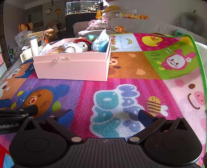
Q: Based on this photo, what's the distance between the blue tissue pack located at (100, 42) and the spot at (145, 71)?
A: 14.9 centimetres
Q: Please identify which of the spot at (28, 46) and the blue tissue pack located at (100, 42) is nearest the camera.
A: the blue tissue pack located at (100, 42)
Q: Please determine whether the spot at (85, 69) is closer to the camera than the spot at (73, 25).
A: yes
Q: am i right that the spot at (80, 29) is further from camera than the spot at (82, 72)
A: yes
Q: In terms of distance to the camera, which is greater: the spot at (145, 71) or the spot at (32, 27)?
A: the spot at (32, 27)
